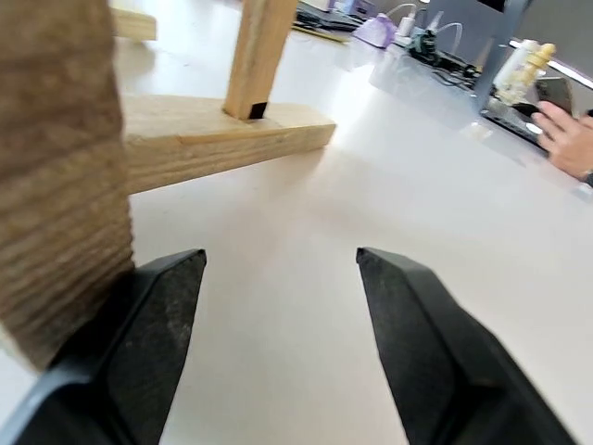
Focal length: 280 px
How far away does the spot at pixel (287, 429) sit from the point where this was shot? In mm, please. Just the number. 94
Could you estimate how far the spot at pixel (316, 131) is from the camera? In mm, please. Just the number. 219
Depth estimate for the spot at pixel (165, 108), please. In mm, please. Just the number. 131
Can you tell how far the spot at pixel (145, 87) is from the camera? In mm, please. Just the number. 215
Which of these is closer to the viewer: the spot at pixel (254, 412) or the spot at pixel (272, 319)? spot at pixel (254, 412)
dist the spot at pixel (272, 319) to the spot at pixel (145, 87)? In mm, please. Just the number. 205
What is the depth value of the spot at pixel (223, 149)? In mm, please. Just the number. 142
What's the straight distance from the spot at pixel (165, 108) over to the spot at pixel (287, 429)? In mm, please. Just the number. 141
